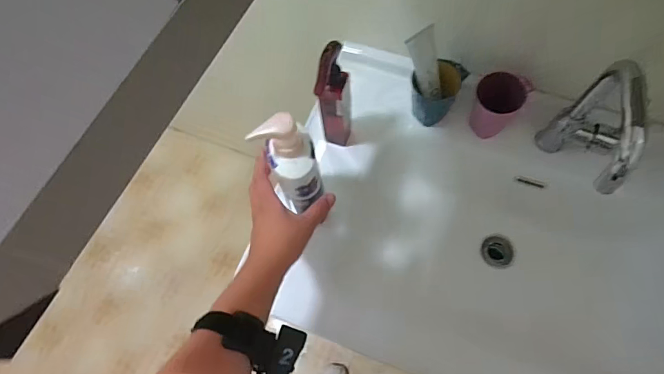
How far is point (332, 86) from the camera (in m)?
0.61
